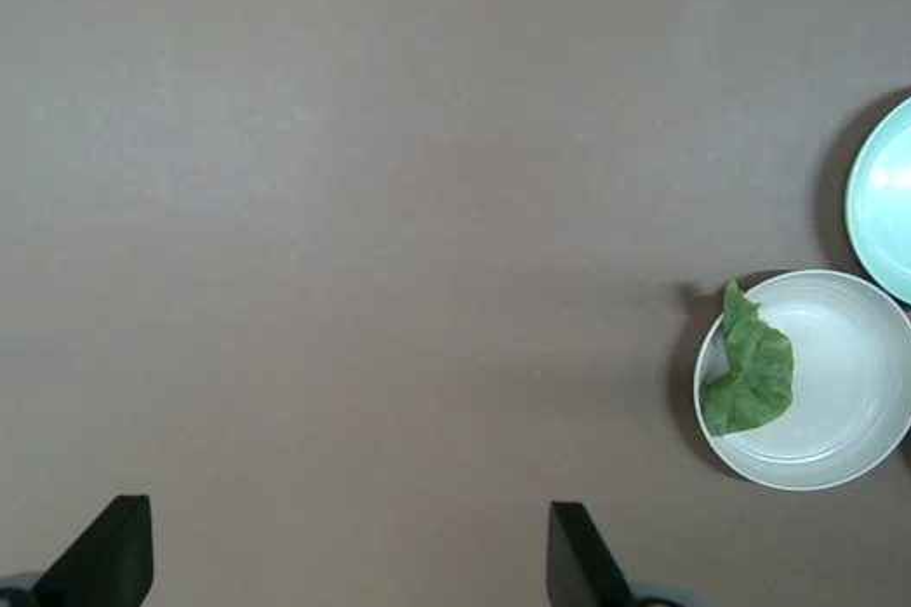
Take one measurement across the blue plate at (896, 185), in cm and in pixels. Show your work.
True span: about 15.6 cm
Edges: (894, 110), (894, 294)
Span in the image = 294 - 110 = 184 px
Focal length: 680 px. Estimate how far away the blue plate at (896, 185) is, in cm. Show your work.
Distance = focal length * true span / span in the image = 680 * 15.6 / 184 = 57.7 cm
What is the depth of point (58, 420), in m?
0.638
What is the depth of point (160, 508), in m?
0.645
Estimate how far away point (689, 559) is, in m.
0.632
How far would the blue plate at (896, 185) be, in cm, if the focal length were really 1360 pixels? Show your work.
Distance = focal length * true span / span in the image = 1360 * 15.6 / 184 = 115.3 cm
